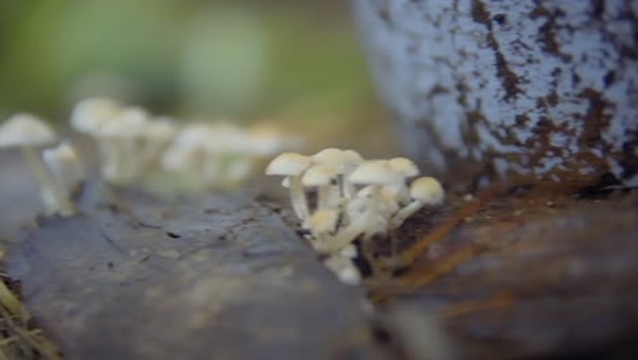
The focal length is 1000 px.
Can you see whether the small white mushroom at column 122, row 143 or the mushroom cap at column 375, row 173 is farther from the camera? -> The small white mushroom.
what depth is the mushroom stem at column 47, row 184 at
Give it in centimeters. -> Roughly 25.7 centimeters.
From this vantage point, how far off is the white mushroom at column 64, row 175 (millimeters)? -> Roughly 261 millimeters.
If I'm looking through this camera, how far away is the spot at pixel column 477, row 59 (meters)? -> Roughly 0.224 meters.
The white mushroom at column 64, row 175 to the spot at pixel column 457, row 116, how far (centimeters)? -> Roughly 10.3 centimeters.
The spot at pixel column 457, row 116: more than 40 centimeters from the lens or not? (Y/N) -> N.
